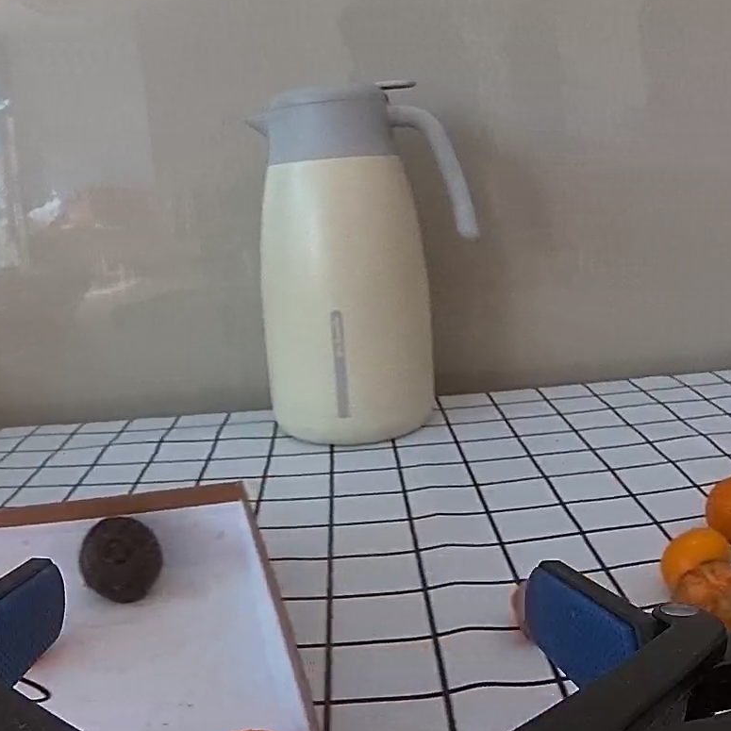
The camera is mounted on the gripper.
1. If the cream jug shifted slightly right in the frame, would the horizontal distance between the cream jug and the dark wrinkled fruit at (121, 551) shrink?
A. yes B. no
B
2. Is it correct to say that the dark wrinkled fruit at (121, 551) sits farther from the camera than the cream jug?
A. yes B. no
B
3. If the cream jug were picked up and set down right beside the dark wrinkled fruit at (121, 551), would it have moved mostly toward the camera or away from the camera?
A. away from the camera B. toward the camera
B
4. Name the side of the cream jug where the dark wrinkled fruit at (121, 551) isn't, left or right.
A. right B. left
A
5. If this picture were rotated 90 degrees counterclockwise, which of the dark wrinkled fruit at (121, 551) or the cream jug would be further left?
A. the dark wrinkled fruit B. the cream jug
B
